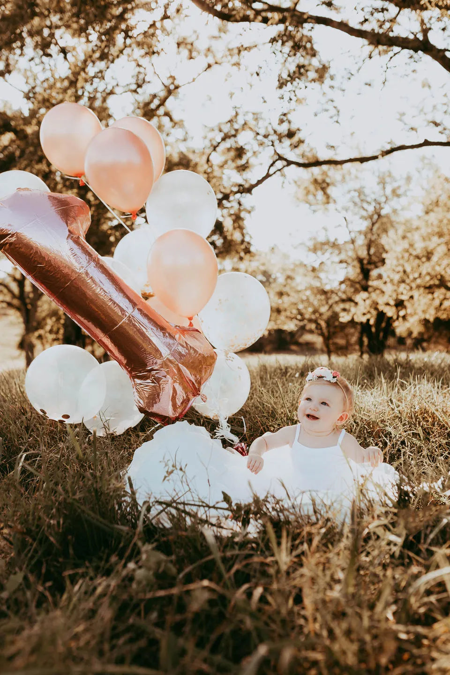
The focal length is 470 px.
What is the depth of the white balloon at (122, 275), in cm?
302.1
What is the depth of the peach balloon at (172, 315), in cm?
286.3
